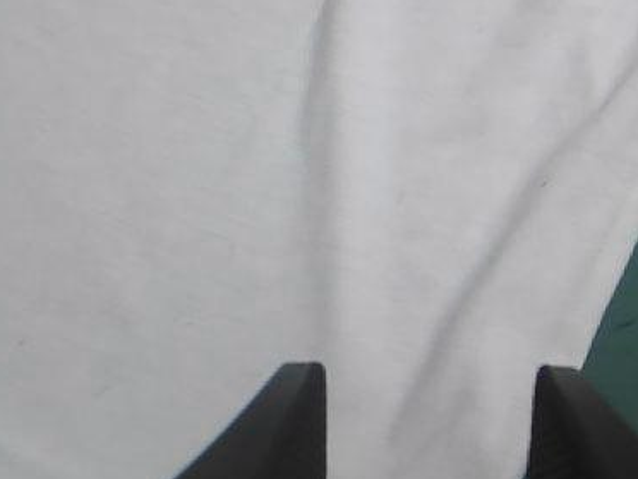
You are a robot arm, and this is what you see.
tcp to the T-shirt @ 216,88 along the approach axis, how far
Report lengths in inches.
8.3 in

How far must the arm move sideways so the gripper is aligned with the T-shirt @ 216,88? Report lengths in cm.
Left: 7.8 cm

